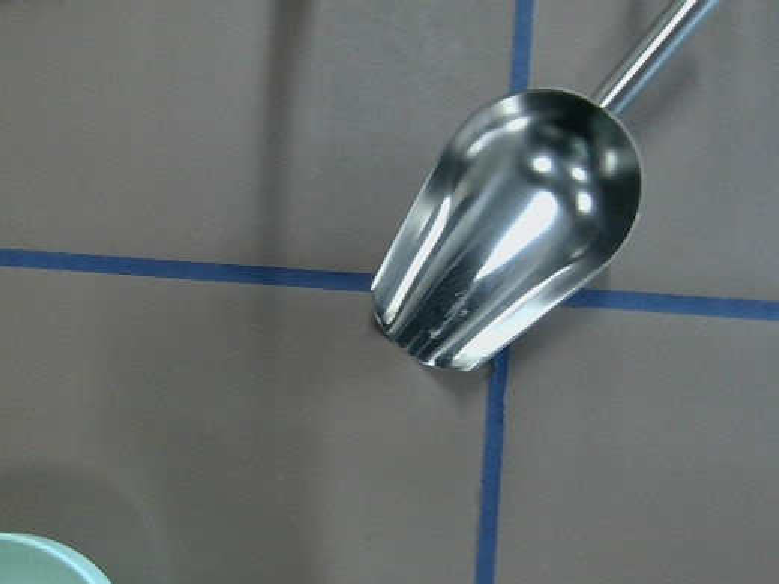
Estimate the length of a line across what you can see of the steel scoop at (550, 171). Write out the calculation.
Physical span ≈ 9.4 cm
Edges: (466, 122), (633, 219)
Span in pixels = √((633 − 466)² + (219 − 122)²) = 193 px
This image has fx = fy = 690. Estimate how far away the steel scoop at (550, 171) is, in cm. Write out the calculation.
Distance = focal length × physical span / span in pixels = 690 × 9.4 / 193 = 33.6 cm
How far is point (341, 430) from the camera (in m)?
0.379
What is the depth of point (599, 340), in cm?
37.0
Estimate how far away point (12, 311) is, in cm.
39.6
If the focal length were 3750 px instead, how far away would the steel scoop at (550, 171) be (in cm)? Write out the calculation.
Distance = focal length × physical span / span in pixels = 3750 × 9.4 / 193 = 182.6 cm
